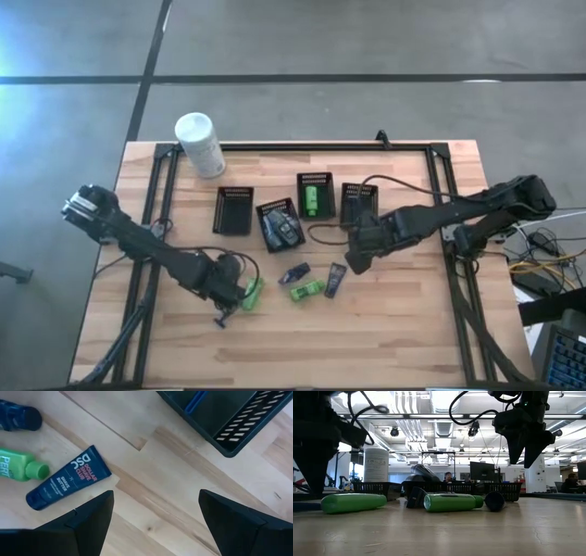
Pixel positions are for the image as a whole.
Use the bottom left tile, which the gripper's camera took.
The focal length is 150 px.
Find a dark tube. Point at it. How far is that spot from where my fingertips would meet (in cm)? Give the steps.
Where the fingertips would meet: pixel (160, 499), depth: about 10.9 cm
Dark tube: pixel (68, 478), depth: about 18.7 cm
Ahead = object depth - fingertip depth = 18.7 - 10.9 = 7.8 cm
Right of the fingertips: about -10.7 cm
Down from the fingertips: about -1.3 cm
Total distance = sqrt(ahead^2 + right^2 + down^2) = sqrt(7.8^2 + (-10.7)^2 + (-1.3)^2) = 13.3 cm
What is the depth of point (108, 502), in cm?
9.3
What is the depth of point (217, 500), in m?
0.084
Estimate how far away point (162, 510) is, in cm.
20.5
